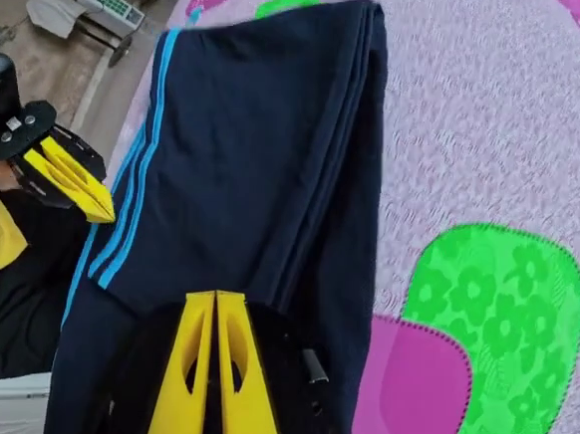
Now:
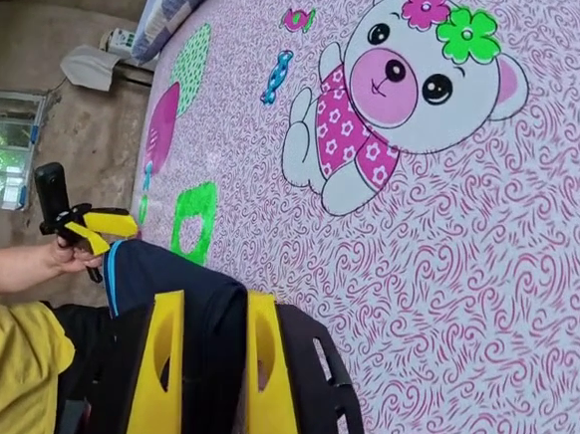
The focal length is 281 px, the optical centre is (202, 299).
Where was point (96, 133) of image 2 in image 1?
[39, 79]
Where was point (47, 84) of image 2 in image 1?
[5, 20]
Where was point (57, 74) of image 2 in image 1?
[19, 12]
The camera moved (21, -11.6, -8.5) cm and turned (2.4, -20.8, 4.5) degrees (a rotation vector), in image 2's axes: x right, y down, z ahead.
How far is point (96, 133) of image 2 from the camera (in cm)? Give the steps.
Match in image 1: (39, 79)
Lens distortion: too large to triangulate
Estimated depth ≈ 229.2 cm
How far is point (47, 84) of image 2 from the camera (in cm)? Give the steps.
Match in image 1: (5, 20)
Lens distortion: too large to triangulate
Estimated depth ≈ 194.0 cm
